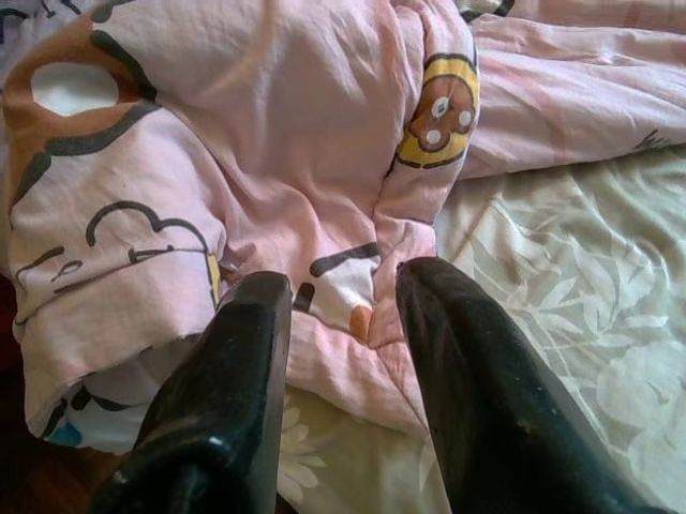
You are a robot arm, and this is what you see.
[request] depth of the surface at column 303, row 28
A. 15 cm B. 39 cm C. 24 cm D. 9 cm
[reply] C.
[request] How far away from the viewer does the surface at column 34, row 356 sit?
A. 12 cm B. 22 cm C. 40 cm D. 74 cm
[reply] B.
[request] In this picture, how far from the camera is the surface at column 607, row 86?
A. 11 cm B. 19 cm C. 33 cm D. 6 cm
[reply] C.
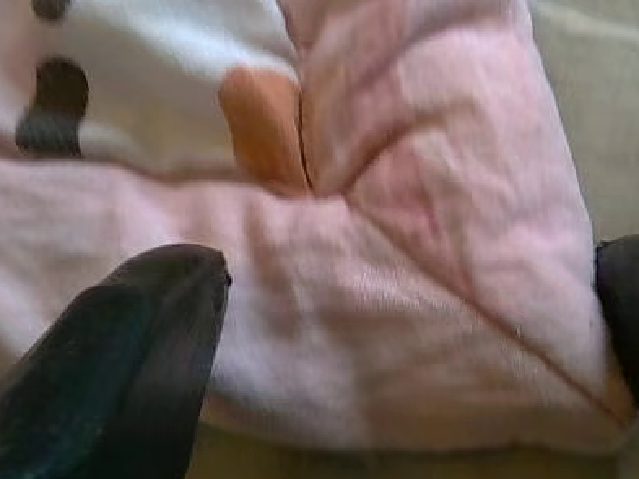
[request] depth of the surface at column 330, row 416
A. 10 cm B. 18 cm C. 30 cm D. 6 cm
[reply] A.
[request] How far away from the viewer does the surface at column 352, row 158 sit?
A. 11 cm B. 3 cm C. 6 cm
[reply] A.
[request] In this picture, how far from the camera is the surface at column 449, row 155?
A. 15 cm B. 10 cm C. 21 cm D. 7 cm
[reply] B.
